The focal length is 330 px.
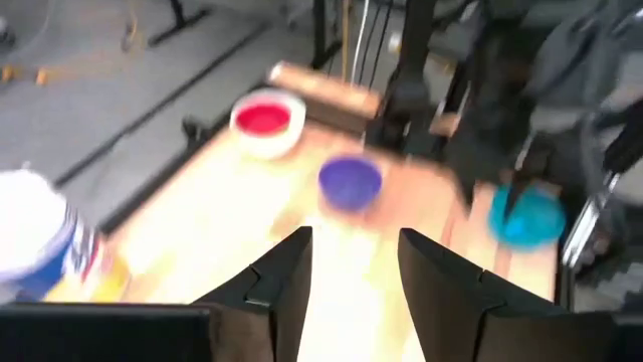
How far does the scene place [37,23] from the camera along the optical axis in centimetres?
277.3

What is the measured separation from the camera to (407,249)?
0.312ft

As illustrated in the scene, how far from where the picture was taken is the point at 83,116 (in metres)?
2.057

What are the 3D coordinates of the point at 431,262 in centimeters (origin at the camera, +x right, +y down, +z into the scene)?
(2.6, 1.9, 7.9)

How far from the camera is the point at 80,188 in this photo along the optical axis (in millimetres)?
1695

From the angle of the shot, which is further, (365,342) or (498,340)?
(365,342)

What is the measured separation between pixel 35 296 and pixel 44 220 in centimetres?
11.8

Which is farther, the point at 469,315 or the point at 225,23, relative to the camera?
the point at 225,23

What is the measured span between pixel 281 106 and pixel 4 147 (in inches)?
83.28

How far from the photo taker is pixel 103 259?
1.495 ft

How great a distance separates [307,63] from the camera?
245.7 cm

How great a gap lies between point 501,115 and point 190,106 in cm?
214.6

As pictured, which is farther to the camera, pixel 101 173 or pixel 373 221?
pixel 101 173

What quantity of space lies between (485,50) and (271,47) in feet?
8.362

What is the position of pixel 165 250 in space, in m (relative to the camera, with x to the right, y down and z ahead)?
(-0.273, 0.114, 0.555)

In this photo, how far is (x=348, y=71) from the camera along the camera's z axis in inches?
93.25

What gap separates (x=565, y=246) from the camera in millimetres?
553

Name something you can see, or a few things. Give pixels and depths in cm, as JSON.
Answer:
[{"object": "bowls", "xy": [351, 183], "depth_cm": 60.5}]
